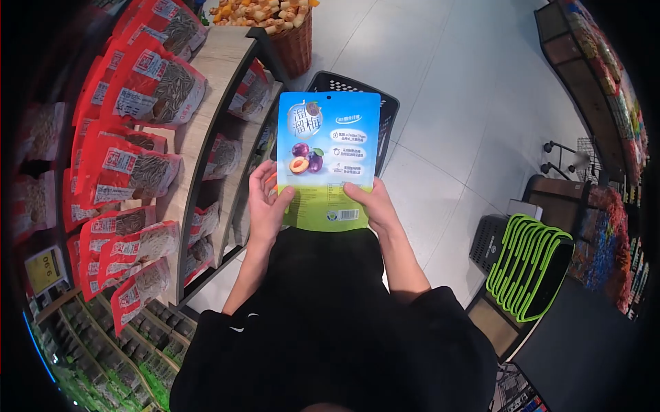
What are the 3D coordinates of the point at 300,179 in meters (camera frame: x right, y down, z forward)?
(-0.057, -0.057, 0.343)

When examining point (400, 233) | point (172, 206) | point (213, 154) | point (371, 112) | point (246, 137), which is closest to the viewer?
point (371, 112)

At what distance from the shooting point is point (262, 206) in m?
0.32

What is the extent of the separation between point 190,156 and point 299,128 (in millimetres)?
368

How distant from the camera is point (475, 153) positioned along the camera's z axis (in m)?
1.29

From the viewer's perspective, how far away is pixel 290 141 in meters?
0.34

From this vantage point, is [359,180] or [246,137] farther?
[246,137]

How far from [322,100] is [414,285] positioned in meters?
0.38

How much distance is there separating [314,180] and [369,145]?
0.11 metres

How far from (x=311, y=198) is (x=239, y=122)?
0.66 metres

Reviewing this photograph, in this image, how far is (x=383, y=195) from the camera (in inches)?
14.14

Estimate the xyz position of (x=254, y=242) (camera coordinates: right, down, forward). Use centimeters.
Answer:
(-13.1, 4.6, 32.4)

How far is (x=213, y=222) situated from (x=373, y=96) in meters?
0.80

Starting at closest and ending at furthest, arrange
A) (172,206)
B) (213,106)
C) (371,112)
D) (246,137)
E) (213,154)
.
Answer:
(371,112)
(213,106)
(172,206)
(213,154)
(246,137)

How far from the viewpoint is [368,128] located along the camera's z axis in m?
0.33

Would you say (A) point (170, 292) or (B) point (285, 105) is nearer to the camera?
(B) point (285, 105)

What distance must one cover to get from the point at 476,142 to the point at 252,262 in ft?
5.33

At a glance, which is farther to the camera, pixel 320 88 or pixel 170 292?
pixel 320 88

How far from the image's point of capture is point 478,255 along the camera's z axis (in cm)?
133.1

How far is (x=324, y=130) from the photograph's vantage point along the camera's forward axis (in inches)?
12.81

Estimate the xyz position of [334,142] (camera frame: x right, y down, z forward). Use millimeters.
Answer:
(-1, -115, 326)

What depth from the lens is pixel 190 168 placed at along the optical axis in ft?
1.57

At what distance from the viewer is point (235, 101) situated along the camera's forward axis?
24.17 inches
